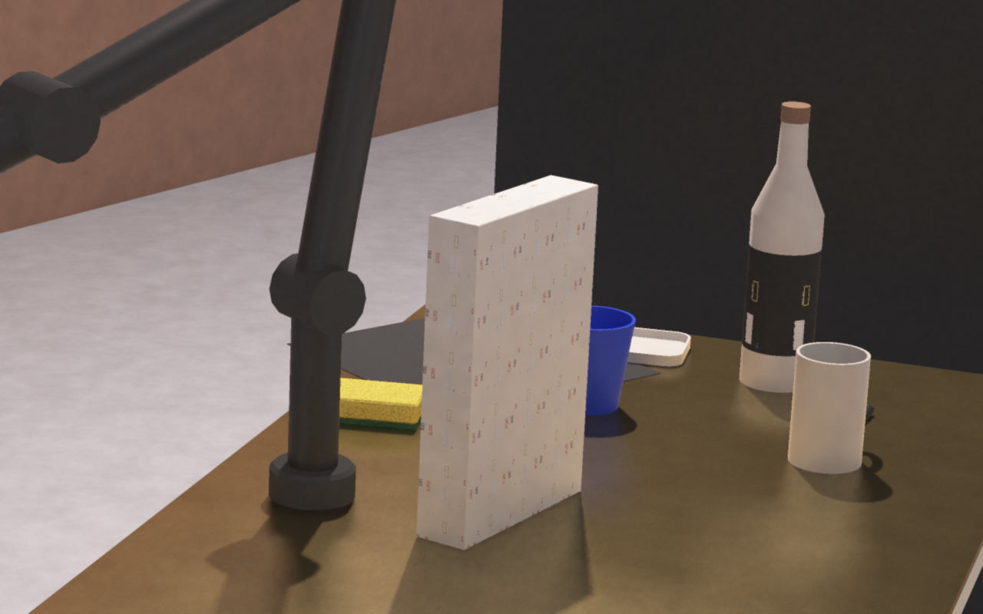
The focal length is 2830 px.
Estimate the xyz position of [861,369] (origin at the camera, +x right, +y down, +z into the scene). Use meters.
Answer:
(0.355, 0.060, 2.724)

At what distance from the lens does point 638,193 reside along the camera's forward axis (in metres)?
3.416

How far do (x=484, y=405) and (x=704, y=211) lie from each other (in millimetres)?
963

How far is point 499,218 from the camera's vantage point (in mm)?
2451

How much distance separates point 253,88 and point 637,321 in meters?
3.250

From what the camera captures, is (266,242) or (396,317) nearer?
(396,317)

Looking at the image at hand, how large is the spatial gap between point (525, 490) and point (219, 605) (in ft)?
1.133

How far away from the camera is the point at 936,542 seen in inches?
101.59

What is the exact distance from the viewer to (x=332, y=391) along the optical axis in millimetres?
2570

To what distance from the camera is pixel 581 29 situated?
133.23 inches

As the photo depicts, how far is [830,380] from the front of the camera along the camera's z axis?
271.8cm

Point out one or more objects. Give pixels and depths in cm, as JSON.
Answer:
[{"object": "bottle", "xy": [782, 262], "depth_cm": 293.9}, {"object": "sponge", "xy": [380, 404], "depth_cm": 280.9}]

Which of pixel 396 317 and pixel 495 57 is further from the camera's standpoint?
pixel 495 57

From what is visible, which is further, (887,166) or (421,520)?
(887,166)

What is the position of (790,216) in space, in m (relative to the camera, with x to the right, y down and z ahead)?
(0.309, -0.094, 2.927)

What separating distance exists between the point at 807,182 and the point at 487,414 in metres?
0.596

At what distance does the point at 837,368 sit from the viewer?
8.904ft

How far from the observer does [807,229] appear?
2.933 metres
